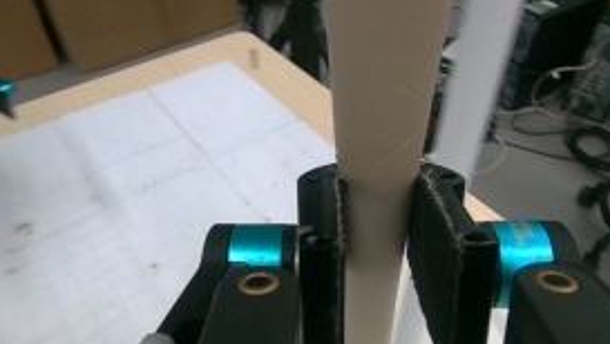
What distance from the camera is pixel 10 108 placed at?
43.4 centimetres

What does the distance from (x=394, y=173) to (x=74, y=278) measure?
45.4 cm

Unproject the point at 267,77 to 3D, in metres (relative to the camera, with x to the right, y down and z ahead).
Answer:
(-0.056, -0.142, 0.738)

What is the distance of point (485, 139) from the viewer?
1640 millimetres

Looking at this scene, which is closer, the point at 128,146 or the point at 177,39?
the point at 128,146

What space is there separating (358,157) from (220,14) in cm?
223.5

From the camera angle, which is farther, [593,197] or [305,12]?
[305,12]

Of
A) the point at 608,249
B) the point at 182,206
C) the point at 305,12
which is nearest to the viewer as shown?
the point at 182,206

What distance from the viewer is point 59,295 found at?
451 millimetres

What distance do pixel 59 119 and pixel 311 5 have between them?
3.348 feet

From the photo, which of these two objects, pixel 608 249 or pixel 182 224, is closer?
pixel 182 224

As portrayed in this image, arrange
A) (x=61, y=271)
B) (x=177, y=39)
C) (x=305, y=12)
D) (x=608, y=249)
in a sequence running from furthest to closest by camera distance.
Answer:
(x=177, y=39)
(x=305, y=12)
(x=608, y=249)
(x=61, y=271)

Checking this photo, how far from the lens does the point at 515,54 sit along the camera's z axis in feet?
5.28

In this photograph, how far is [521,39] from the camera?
1560 mm

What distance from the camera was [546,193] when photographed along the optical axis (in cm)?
145.1

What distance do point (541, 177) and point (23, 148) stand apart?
4.627 ft

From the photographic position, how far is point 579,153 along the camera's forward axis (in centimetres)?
152.8

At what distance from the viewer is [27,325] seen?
0.43m

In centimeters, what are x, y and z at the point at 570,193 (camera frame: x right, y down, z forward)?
(81.4, 6.5, 144.7)

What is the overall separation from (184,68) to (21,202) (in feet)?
1.04

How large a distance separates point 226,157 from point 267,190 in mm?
78

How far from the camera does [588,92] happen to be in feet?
5.29

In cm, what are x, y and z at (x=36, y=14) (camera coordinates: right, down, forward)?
(-97.4, -57.2, 181.7)
